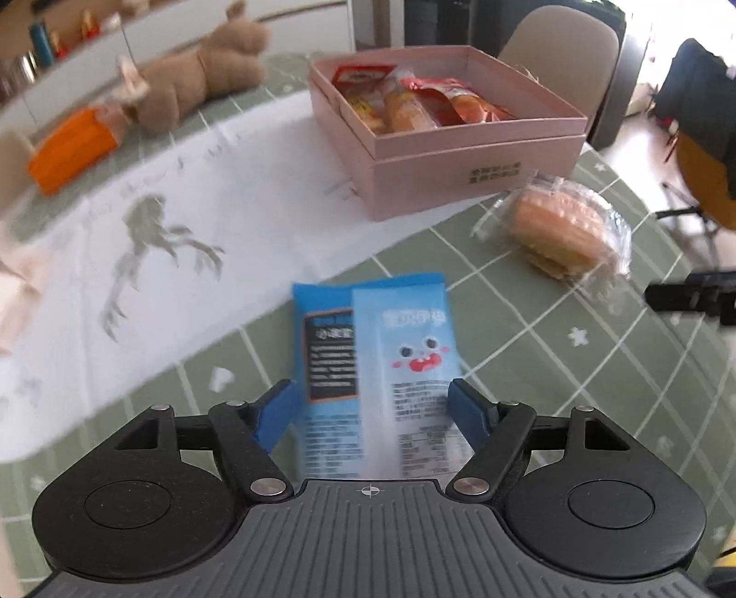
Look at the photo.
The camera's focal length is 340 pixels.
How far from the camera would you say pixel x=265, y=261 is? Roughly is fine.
0.23 meters
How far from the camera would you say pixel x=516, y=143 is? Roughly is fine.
0.22 meters
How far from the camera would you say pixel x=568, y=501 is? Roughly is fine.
0.05 meters
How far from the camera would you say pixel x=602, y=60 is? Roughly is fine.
0.55 meters
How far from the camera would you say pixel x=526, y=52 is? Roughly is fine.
0.75 meters
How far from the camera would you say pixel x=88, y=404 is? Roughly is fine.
0.17 meters
